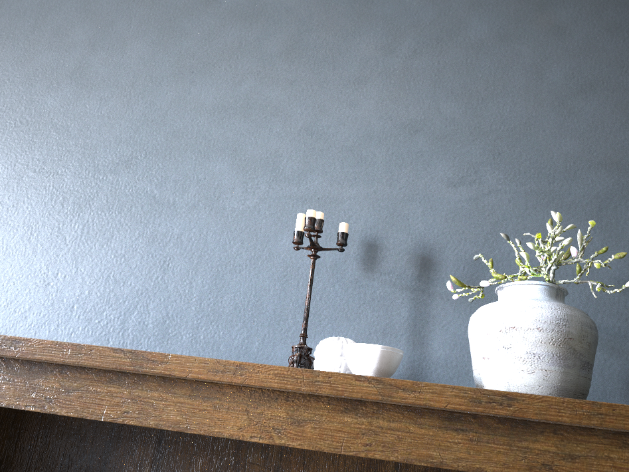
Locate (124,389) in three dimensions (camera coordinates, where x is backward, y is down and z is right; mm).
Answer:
(-1109, 291, -360)

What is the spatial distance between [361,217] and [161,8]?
1024 mm

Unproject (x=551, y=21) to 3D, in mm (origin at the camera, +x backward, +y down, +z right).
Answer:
(-1729, -622, 689)

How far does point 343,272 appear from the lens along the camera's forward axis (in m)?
1.57

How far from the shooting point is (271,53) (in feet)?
6.05

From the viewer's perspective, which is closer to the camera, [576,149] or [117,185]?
[576,149]

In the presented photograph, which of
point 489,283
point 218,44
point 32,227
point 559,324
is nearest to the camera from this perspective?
point 559,324

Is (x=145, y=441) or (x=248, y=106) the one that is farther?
(x=248, y=106)

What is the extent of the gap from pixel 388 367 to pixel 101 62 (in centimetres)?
143

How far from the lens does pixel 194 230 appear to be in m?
1.68

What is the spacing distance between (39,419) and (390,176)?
113 cm

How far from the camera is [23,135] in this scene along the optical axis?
6.18ft

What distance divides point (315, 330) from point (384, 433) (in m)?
0.53

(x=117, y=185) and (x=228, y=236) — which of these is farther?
(x=117, y=185)

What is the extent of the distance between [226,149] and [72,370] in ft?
2.72

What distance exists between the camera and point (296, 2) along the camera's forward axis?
1895mm

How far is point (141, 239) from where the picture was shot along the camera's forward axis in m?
1.69

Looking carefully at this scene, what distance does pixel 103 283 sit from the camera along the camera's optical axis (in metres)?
1.66

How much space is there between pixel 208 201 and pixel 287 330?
0.45m

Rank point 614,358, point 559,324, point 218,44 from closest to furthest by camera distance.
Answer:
point 559,324, point 614,358, point 218,44

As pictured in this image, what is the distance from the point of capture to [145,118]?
1.83 meters

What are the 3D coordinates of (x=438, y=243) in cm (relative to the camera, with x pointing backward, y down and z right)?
(-155, 2, 33)

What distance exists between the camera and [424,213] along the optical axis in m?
1.59
